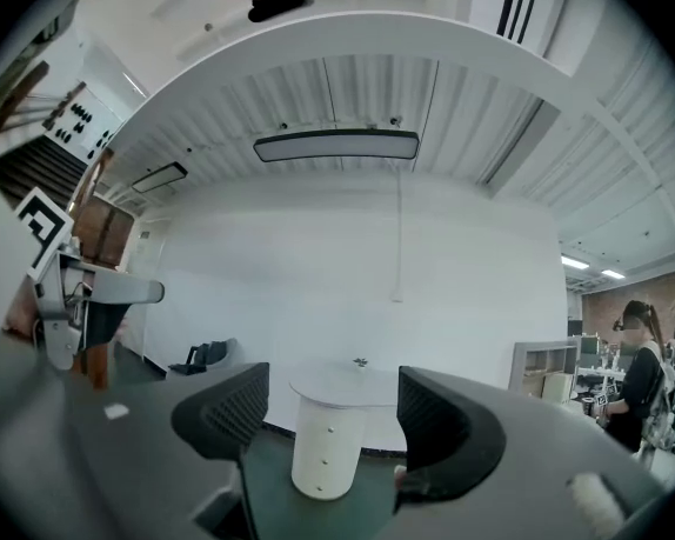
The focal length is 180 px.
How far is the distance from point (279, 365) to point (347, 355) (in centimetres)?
54.4

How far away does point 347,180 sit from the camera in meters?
1.615

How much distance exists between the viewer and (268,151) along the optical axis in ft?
3.658

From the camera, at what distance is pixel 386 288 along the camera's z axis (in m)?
1.304

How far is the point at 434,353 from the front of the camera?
113.4cm

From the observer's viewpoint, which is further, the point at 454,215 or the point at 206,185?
the point at 206,185

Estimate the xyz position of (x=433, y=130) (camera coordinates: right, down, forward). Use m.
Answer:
(0.733, -1.075, 1.080)

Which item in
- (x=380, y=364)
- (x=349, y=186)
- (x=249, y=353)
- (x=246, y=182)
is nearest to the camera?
(x=380, y=364)

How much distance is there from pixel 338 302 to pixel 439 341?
2.668 ft

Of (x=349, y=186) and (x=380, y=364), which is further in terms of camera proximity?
(x=349, y=186)

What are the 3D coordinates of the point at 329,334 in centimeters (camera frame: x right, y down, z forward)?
(-5.5, 47.9, 126.3)

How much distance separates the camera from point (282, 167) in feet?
5.610

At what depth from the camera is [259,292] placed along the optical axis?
1.419m

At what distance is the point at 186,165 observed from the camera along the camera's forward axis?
62.15 inches

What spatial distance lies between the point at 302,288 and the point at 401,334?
82.6 cm

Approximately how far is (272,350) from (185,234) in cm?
177.8

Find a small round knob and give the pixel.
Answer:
(323, 462)

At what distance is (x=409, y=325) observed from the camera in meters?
1.212
